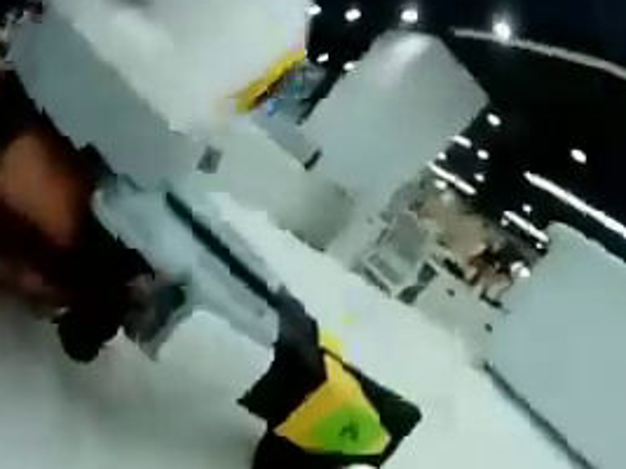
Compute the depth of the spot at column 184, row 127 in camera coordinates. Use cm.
11.8 cm.
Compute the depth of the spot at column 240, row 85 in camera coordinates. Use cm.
12.8 cm.
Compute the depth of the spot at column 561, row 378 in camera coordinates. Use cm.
64.8 cm.
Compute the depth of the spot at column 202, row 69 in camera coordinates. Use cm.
11.7 cm.
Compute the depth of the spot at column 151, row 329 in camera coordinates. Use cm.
12.9 cm.
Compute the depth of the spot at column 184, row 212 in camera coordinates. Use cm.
15.9 cm.
